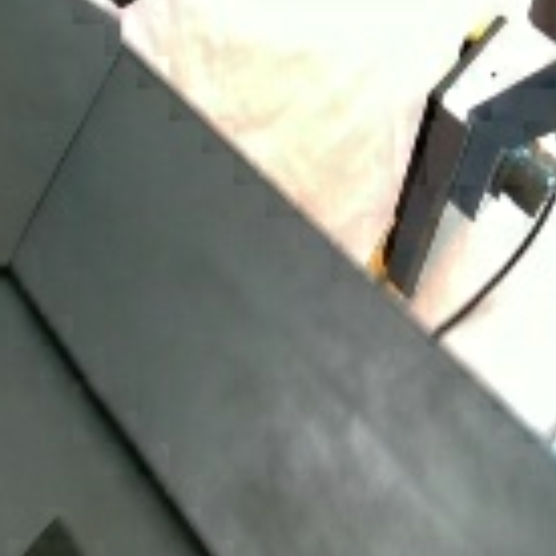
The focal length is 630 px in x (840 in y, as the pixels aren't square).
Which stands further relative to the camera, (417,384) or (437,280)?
(437,280)

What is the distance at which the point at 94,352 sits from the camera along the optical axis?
17.44 inches

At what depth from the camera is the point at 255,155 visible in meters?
0.633

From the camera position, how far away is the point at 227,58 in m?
0.649

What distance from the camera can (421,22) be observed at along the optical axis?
1.898ft

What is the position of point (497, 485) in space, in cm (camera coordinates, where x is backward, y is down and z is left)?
(-42.4, 9.9, -14.0)

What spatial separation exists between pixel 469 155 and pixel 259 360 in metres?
0.351

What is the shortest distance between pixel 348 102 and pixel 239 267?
19.1 centimetres

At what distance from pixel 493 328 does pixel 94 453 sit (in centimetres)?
33.9

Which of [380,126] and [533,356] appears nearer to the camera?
[533,356]

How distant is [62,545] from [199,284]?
224 millimetres

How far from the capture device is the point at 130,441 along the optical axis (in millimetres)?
415

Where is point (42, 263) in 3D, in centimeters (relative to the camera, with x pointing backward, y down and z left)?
(-47.7, -0.8, 18.3)

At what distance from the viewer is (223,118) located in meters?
0.647

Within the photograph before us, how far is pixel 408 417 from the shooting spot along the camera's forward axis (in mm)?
442

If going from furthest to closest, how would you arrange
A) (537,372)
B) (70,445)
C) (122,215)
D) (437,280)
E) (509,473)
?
(437,280) > (537,372) > (122,215) > (509,473) > (70,445)

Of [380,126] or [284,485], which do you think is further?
[380,126]

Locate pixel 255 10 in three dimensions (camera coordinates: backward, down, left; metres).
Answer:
(-0.641, -0.208, 0.023)

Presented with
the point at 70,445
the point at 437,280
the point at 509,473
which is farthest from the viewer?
the point at 437,280

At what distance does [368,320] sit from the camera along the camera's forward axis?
0.477 m

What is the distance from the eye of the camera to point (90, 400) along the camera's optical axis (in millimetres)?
436

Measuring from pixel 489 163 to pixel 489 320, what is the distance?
1.539 ft

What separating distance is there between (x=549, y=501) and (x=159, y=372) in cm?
26.2
